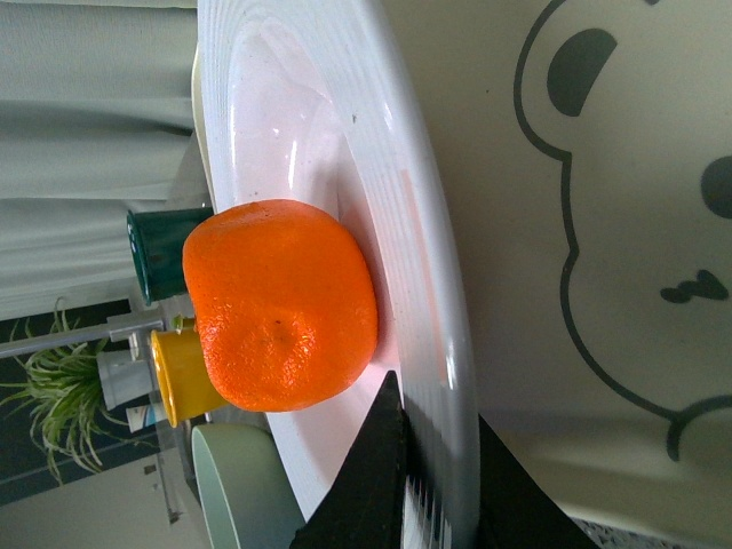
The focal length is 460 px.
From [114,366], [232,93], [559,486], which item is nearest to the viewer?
[559,486]

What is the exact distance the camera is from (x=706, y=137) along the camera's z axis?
7.5 centimetres

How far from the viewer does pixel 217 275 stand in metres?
0.132

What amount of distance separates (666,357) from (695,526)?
1.34 inches

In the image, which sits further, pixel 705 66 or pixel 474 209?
pixel 474 209

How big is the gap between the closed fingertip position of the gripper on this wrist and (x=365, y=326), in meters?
0.043

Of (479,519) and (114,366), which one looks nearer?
(479,519)

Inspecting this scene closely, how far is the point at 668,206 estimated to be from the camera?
0.270ft

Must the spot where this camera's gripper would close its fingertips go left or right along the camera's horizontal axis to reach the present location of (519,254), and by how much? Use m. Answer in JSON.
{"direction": "right", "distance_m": 0.030}

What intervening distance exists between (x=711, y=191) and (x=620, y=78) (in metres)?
0.027

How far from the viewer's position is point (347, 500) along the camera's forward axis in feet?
0.208

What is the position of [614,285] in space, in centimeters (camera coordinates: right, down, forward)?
(5.1, 0.1, 9.4)

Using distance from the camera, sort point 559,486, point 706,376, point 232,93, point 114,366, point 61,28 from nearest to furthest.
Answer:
point 706,376
point 559,486
point 232,93
point 61,28
point 114,366

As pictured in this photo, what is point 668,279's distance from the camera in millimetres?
85

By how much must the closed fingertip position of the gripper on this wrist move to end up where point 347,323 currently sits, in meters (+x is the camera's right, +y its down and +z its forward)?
(-0.014, -0.010, 0.036)

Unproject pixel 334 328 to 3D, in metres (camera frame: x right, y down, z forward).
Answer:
(-0.009, 0.014, 0.134)

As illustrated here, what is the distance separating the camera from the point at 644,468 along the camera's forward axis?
9.4 cm

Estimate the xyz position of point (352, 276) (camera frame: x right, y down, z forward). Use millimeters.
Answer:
(-4, -1, 140)

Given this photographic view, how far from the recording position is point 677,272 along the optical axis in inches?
3.28

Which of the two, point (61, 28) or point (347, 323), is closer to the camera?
point (347, 323)

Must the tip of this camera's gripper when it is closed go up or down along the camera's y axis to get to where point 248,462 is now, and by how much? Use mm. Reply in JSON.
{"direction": "down", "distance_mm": 86}

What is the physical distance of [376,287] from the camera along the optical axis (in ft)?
0.481

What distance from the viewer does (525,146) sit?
0.347ft

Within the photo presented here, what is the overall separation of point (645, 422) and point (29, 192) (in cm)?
56.3

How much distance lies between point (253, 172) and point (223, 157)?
19 millimetres

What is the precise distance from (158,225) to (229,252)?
237 millimetres

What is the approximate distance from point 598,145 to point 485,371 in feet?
0.223
